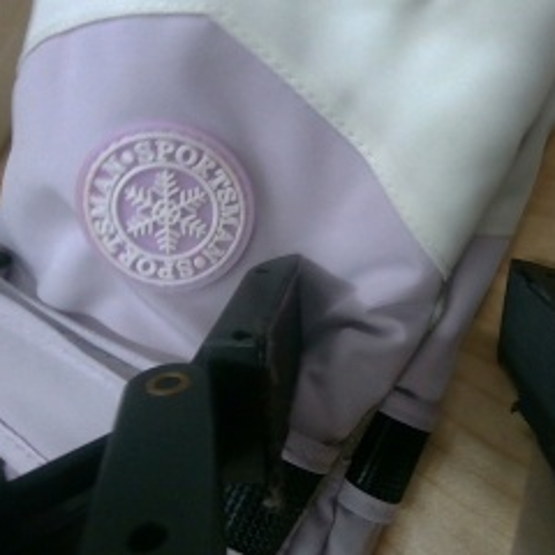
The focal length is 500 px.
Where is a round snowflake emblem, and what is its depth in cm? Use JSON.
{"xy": [165, 183], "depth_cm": 9.7}
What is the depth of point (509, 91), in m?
0.09
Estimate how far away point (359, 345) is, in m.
0.09
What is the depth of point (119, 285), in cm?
10.2
